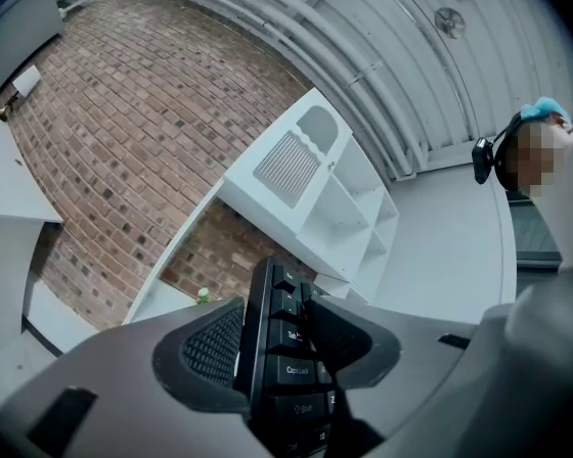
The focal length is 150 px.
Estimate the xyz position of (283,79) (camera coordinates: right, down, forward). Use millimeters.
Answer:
(0, -1099, 849)

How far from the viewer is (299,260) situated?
0.92 m

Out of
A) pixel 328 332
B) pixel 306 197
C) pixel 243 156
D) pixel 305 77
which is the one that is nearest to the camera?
pixel 328 332

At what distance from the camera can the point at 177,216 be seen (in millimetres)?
584

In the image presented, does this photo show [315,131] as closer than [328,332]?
No

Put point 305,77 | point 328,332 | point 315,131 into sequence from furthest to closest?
1. point 305,77
2. point 315,131
3. point 328,332

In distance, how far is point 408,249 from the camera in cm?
111.4

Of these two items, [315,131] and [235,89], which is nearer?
[315,131]

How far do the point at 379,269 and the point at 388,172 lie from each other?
1277 mm

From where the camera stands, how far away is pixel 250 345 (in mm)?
88

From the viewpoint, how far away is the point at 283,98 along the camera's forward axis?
2.785 feet

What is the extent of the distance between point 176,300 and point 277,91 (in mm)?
1328

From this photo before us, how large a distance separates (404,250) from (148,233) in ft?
5.59

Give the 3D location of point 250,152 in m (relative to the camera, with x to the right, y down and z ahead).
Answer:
(-0.108, -0.231, 0.427)

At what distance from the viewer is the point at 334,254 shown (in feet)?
2.85

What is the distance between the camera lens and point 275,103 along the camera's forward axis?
0.82m

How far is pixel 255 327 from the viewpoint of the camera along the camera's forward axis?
9.8 cm

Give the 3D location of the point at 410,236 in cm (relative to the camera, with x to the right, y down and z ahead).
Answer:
(107.4, 7.8, 115.3)

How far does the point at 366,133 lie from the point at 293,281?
1639 mm

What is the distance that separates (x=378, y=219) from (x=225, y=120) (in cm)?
122.8

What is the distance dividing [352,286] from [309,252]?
31.3cm

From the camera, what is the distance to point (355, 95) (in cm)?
95.2

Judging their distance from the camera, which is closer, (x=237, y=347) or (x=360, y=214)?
(x=237, y=347)
